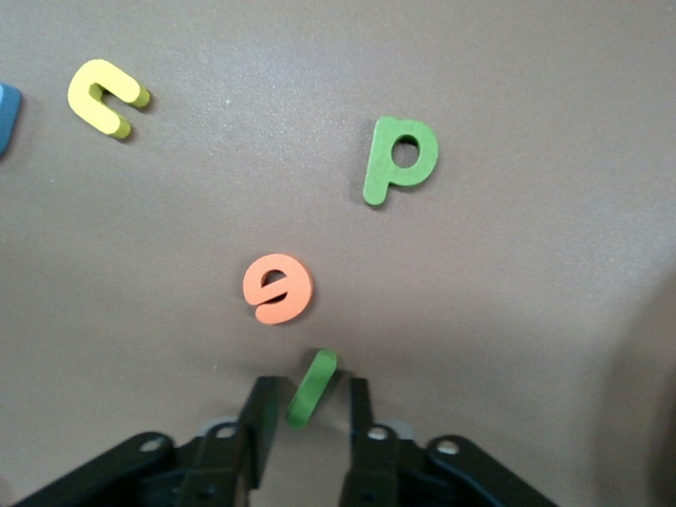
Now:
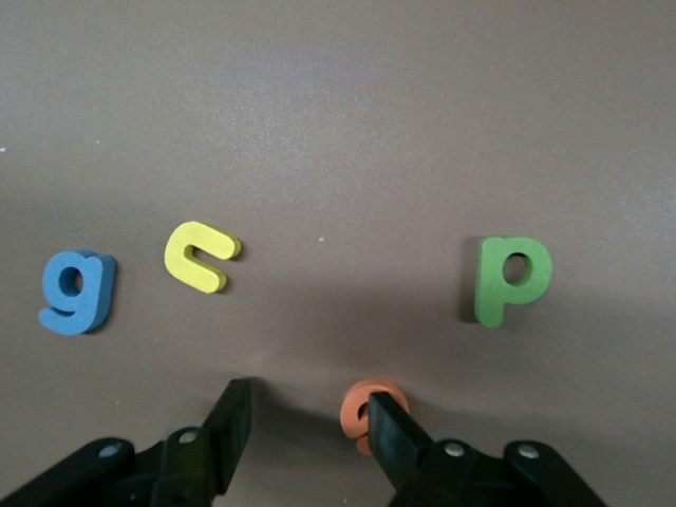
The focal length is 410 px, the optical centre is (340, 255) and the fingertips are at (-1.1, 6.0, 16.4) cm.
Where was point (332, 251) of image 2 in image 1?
[237, 116]
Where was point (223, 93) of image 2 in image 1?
out of view
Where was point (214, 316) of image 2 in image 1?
[115, 164]
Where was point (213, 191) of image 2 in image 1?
[129, 39]
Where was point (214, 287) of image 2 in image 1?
[115, 130]
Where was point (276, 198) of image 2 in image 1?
[189, 56]
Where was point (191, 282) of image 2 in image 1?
[93, 121]
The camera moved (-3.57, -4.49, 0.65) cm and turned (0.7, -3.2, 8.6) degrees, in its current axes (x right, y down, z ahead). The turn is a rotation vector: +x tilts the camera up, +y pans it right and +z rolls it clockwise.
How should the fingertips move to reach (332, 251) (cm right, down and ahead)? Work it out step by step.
Same point in image 1: (237, 116)
Lens distortion: small
With the camera's turn undone = (237, 116) rotated by (-0.7, 3.2, -8.6) degrees = (242, 138)
Shift in y = 138 - 251 = -113 px
Pixels from centre = 138 - 255 = -117 px
Depth = (focal length * move down - pixels from centre * move ahead) / shift = (410 * (-4.49) - (-117) * 0.65) / (-113) = (-1840.9 - (-76.05)) / (-113) = -1764.85 / (-113) = 15.6 cm
Right of the camera = (x - centre x) * depth / focal length = (332 - 340) * 15.6 / 410 = -0.3 cm
Down from the camera = (y - centre y) * depth / focal length = (251 - 255) * 15.6 / 410 = -0.2 cm
From the fingertips = (right, down, depth) - fingertips = (-0.3, -0.2, 15.6) - (-1.1, 6.0, 16.4) = (0.8, -6.2, -0.8) cm
Would closing now pinch that exact spot? no
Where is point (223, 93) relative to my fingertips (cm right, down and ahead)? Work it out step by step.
Same point in image 1: out of view, so can't triangulate
Estimated depth ~ 15.3 cm
Right of the camera = (x - centre x) * depth / focal length = (223 - 340) * 15.3 / 410 = -4.4 cm
Down from the camera = (y - centre y) * depth / focal length = (93 - 255) * 15.3 / 410 = -6.0 cm
From the fingertips = (right, down, depth) - fingertips = (-4.4, -6.0, 15.3) - (-1.1, 6.0, 16.4) = (-3.3, -12.0, -1.1) cm
Would closing now pinch that exact spot? no
